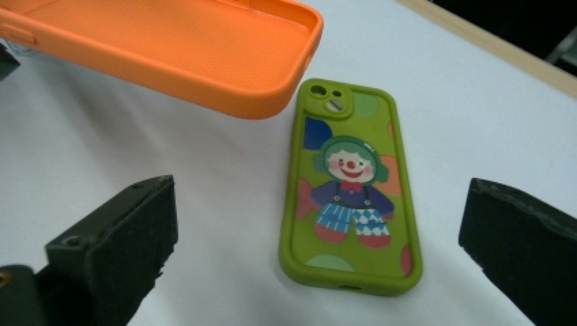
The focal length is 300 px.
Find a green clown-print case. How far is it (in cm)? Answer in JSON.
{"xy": [349, 249], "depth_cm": 15.4}
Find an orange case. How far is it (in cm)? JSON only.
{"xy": [219, 52], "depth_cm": 12.2}
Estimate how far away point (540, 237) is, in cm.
6.6
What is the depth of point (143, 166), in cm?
18.0
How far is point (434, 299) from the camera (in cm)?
15.4
